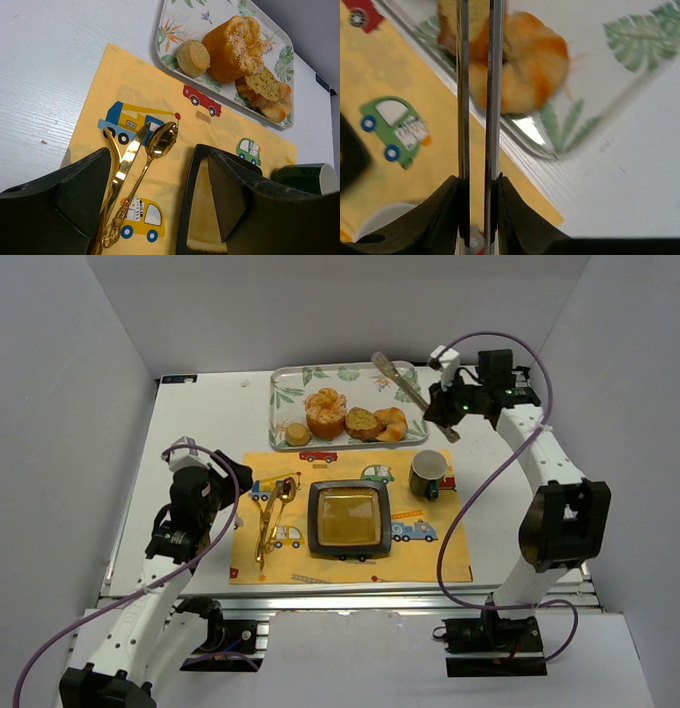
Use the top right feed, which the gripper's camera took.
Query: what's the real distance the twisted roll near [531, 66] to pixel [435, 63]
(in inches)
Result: 4.6 inches.
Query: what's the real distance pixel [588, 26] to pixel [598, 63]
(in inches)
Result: 1.7 inches.
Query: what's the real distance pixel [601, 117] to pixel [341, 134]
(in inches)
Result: 11.2 inches.
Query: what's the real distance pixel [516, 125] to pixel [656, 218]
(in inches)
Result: 7.5 inches.
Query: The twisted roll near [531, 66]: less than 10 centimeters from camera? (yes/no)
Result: No.
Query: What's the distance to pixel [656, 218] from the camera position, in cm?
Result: 34.7 centimeters.
